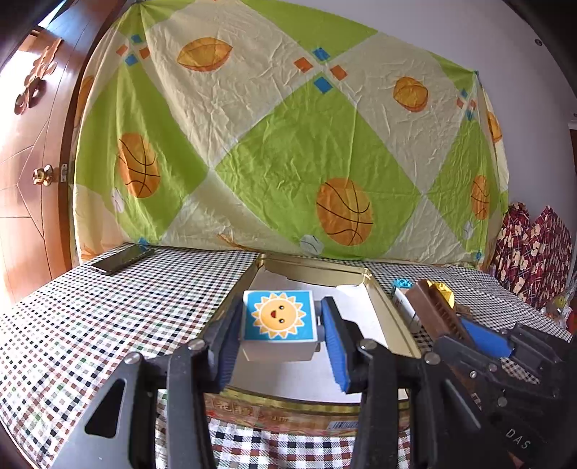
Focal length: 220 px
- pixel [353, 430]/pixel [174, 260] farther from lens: Pixel [174, 260].
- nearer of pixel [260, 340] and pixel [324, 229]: Pixel [260, 340].
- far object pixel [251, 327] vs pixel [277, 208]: Pixel [277, 208].
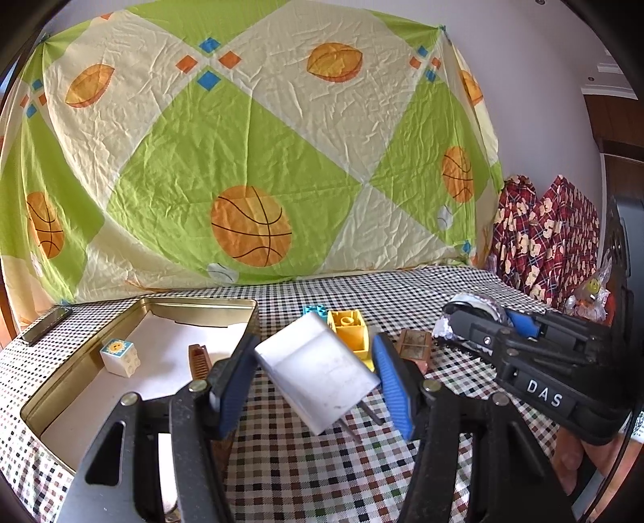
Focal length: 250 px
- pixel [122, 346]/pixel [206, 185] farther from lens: Pixel [206, 185].
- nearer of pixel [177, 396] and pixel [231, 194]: Pixel [177, 396].
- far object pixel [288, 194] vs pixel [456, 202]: Pixel [456, 202].
